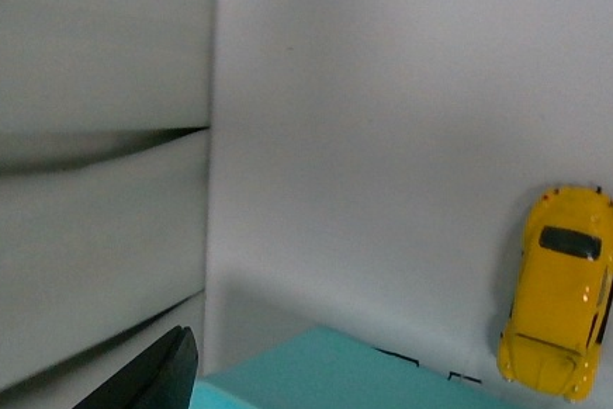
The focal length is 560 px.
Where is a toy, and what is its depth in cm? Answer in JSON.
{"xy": [565, 291], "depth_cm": 24.1}
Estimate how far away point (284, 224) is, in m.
0.350
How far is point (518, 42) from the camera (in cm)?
27.3
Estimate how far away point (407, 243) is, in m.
0.316
